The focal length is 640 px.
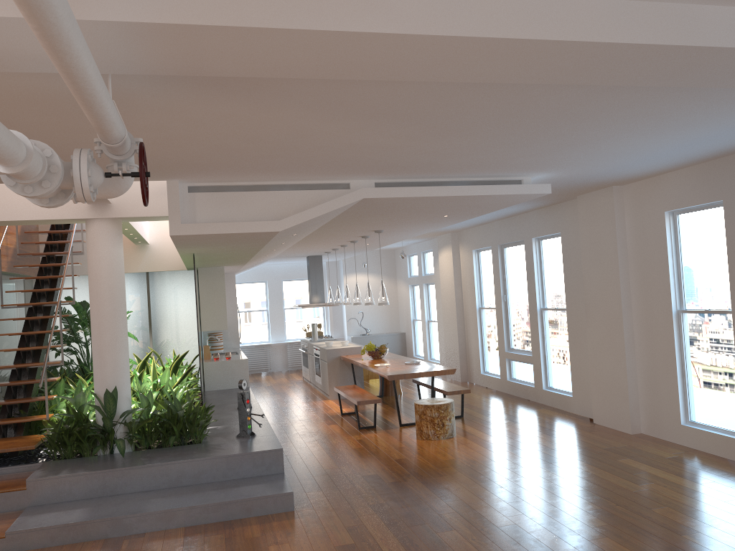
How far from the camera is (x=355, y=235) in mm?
8942

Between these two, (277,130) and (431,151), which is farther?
(431,151)

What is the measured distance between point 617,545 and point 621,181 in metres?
3.94

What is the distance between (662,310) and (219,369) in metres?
6.32

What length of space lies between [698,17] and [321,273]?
34.2ft

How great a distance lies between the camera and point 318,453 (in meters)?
6.92

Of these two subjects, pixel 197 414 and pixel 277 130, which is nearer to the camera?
pixel 277 130

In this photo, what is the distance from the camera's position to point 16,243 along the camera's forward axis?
28.0ft

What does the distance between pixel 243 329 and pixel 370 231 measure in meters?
7.43

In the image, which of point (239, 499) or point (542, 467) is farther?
point (542, 467)

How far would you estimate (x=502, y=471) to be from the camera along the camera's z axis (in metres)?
5.82

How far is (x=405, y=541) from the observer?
14.3 ft

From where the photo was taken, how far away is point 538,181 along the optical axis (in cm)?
634

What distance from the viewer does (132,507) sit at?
4982 mm

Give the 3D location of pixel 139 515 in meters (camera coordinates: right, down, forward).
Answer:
(-1.73, 1.82, 4.83)

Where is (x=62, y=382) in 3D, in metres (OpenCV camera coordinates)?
(-3.36, 1.18, 7.02)

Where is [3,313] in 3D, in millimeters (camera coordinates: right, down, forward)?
(-4697, 495, 8207)

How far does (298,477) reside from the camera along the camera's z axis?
6.06 m

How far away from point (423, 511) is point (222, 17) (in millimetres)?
3984

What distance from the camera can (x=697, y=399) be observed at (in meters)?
6.20

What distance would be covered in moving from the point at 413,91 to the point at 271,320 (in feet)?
40.4

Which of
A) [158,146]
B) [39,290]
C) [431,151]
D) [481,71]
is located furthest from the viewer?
[39,290]

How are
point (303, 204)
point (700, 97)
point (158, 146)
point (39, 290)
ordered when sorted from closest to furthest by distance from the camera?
1. point (700, 97)
2. point (158, 146)
3. point (303, 204)
4. point (39, 290)
